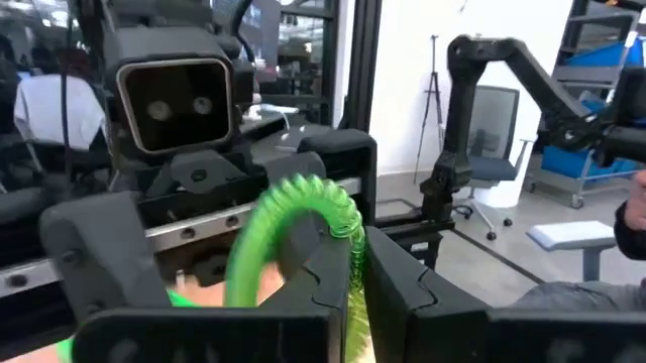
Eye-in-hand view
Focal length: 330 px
<question>How do the spot at pixel x=507, y=274 and the spot at pixel x=500, y=139 compare, which is closer to the camera? Use a full sentence.</question>
<answer>From the camera's viewpoint, the closer of the spot at pixel x=507, y=274 and the spot at pixel x=500, y=139 is the spot at pixel x=507, y=274.</answer>
<question>Looking at this photo, what's the depth of the spot at pixel x=304, y=278? A rough figure will do. Use a full sentence.</question>
<answer>The scene depth at the spot at pixel x=304, y=278 is 68 millimeters.</answer>
<question>Depth to the spot at pixel x=291, y=206, please. A rough figure will do. Use a full sentence.</question>
<answer>The spot at pixel x=291, y=206 appears at a camera distance of 103 millimeters.</answer>
